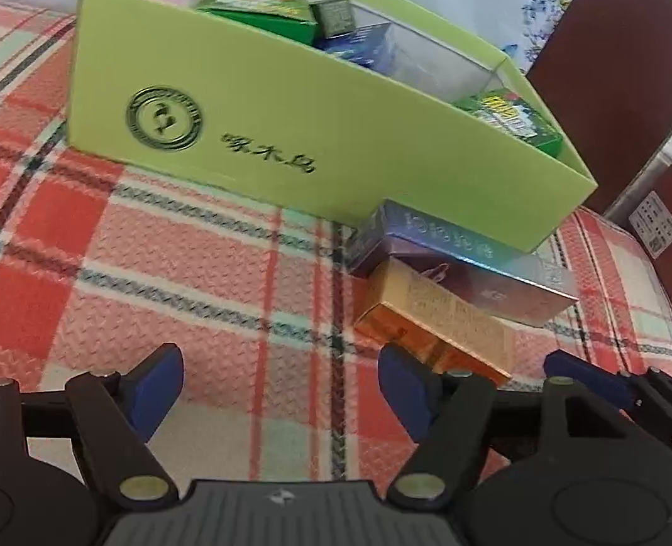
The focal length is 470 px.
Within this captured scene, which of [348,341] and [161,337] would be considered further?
[348,341]

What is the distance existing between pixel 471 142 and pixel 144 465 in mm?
192

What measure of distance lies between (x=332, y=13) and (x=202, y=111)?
116mm

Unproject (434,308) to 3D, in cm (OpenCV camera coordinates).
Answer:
(4.5, 1.7, 21.2)

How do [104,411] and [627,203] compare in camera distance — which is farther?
[627,203]

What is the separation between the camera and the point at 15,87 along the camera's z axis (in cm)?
19.7

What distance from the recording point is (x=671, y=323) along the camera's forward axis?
0.398 meters

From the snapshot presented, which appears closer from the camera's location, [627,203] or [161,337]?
[161,337]

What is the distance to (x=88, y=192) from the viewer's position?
0.186 meters

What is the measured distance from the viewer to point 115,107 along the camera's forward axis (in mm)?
179

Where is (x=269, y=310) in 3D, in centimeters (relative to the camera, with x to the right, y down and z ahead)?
(-2.8, 1.6, 19.8)

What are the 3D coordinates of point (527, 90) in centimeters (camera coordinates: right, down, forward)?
(14.4, -13.0, 30.4)

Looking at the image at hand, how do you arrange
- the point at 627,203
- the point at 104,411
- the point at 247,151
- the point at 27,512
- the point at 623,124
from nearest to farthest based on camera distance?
the point at 27,512 → the point at 104,411 → the point at 247,151 → the point at 623,124 → the point at 627,203

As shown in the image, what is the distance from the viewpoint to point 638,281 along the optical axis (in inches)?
15.94

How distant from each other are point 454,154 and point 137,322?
159mm

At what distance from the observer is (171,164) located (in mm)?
209

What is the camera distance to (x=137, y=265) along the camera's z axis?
17.9 centimetres

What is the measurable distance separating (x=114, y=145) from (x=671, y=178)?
56.4 centimetres

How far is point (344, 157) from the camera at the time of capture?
212mm

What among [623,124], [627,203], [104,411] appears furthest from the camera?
[627,203]

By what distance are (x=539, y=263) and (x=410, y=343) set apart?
105mm

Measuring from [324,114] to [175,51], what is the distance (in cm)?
6.9

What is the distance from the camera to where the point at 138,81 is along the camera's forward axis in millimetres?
170
